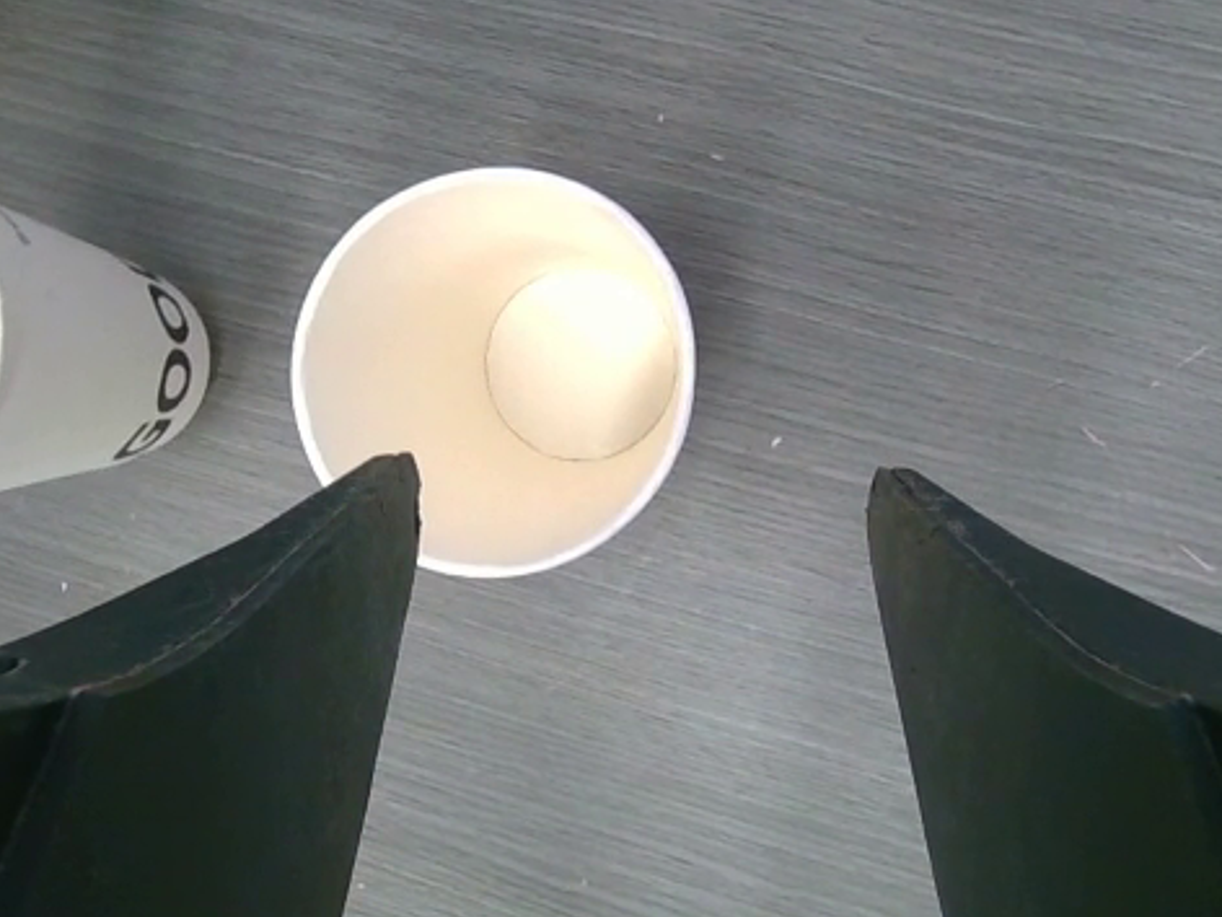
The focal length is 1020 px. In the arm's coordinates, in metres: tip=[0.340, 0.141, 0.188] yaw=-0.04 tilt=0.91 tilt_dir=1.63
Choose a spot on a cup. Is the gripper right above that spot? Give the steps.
Cup: at (493, 330)
Going straight down, the gripper lands at: (715, 438)
Offset right in the picture ~ -0.068 m
Offset up in the picture ~ 0.033 m
Picture right, in the arm's axes = (cos(yaw), sin(yaw)) = (cos(-0.04), sin(-0.04)) = (0.999, -0.040)
Picture up, in the arm's axes = (-sin(yaw), cos(yaw)) = (0.040, 0.999)
Move = offset right * picture right + offset up * picture up = -0.068 * (0.999, -0.040) + 0.033 * (0.040, 0.999) = (-0.067, 0.036) m
Target = tip + move = (0.340, 0.141) + (-0.067, 0.036) = (0.273, 0.177) m
Length of the move = sqrt((-0.067)**2 + 0.036**2) = 0.076 m
Lined up (within 0.02 m)? 0.076 >= 0.02, so no
